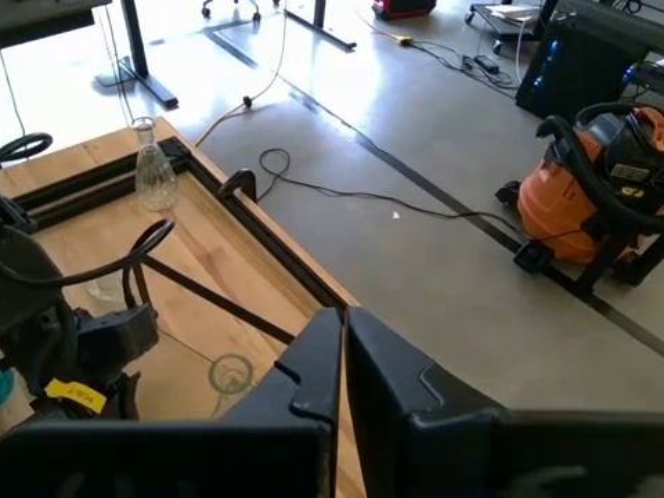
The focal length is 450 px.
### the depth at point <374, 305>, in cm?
About 170 centimeters

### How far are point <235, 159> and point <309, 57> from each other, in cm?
About 129 centimeters

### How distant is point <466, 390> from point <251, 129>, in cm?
About 250 centimeters

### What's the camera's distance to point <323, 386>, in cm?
About 7 centimeters

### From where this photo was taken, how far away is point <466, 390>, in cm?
About 7 centimeters

